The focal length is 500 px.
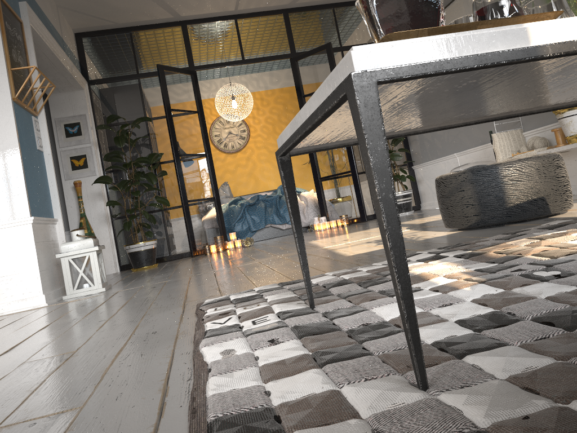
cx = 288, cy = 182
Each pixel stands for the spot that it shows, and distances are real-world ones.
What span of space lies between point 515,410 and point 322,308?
0.79 m

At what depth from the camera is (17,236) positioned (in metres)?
3.29

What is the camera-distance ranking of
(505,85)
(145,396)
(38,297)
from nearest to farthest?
(145,396) < (505,85) < (38,297)

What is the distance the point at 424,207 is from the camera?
6676 millimetres

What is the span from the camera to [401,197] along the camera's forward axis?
20.2 ft

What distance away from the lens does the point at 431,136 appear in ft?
20.2

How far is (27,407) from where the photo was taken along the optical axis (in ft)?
3.38

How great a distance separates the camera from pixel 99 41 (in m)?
6.25

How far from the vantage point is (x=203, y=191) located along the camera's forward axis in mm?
6094

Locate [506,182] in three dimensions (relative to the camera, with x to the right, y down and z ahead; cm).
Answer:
(116, 0, 265)

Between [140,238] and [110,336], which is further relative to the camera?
[140,238]

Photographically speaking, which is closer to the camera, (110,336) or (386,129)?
(386,129)

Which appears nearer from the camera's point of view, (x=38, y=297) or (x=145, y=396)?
(x=145, y=396)

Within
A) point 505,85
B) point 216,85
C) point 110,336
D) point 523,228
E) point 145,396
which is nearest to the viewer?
point 145,396

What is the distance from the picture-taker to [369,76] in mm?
705

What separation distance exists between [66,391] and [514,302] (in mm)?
982

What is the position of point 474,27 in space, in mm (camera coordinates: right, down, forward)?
(292, -243, 782)

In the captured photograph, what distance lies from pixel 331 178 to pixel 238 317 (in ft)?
16.6

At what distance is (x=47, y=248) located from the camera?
3.56m

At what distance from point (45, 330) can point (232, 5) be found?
5054 mm

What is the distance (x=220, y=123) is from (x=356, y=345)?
327 inches

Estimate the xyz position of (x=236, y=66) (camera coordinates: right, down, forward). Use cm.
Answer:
(-91, -201, 868)

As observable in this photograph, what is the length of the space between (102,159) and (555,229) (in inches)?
209
